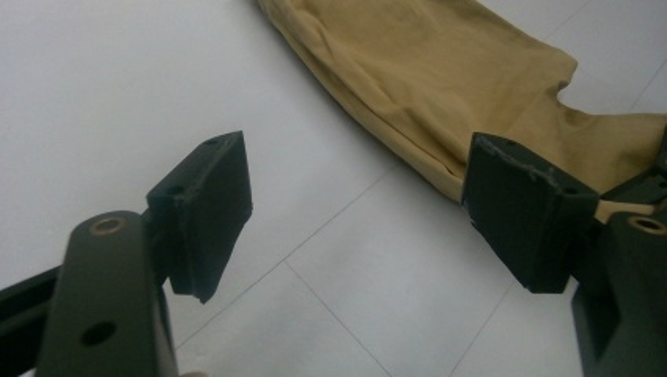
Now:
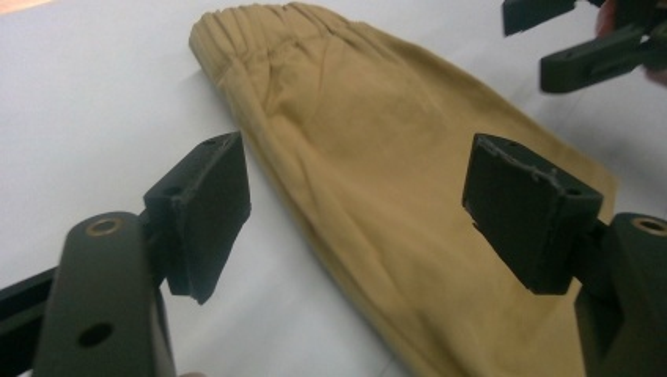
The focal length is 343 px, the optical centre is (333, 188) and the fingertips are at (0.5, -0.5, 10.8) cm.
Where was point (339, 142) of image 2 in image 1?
[348, 28]
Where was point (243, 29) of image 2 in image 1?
out of view
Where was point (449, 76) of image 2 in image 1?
out of view
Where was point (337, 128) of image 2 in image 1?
[346, 19]
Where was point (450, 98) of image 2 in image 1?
[438, 8]
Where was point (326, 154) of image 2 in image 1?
[338, 36]
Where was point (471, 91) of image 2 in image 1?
[455, 2]
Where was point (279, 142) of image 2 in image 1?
[303, 20]
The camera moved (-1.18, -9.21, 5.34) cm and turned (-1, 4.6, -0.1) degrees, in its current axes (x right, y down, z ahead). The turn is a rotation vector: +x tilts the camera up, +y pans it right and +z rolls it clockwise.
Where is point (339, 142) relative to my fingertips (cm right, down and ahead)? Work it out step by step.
Match in image 1: (348, 28)
Lens distortion: small
Without the rotation = (348, 28) rotated by (1, -4.6, 0.1) degrees = (321, 21)
Shift in y = 21 - 142 = -121 px
Pixels from centre = 21 - 188 = -167 px
Depth = (focal length * move down - pixels from centre * move ahead) / shift = (343 * (-9.21) - (-167) * 5.34) / (-121) = (-3159.03 - (-891.78)) / (-121) = -2267.25 / (-121) = 18.7 cm
Right of the camera = (x - centre x) * depth / focal length = (339 - 333) * 18.7 / 343 = 0.3 cm
Down from the camera = (y - centre y) * depth / focal length = (142 - 188) * 18.7 / 343 = -2.5 cm
From the fingertips = (right, down, depth) - fingertips = (0.3, -2.5, 18.7) - (0.5, -0.5, 10.8) = (-0.2, -2.0, 7.9) cm
Between the fingers? no
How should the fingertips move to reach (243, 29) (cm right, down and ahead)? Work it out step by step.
Match in image 1: out of view, so can't triangulate
Depth ~ 18.8 cm
Right of the camera = (x - centre x) * depth / focal length = (243 - 333) * 18.8 / 343 = -4.9 cm
Down from the camera = (y - centre y) * depth / focal length = (29 - 188) * 18.8 / 343 = -8.7 cm
From the fingertips = (right, down, depth) - fingertips = (-4.9, -8.7, 18.8) - (0.5, -0.5, 10.8) = (-5.4, -8.2, 8.0) cm
Between the fingers? no
